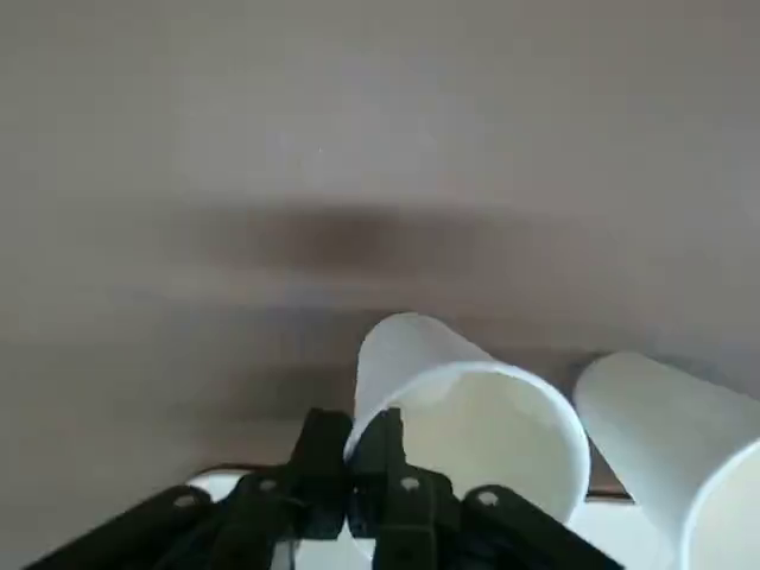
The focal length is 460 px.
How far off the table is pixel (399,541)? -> about 16.0 cm
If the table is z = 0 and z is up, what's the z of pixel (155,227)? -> about 0.0 cm
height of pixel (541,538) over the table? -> about 15.9 cm
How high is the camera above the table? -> about 23.1 cm
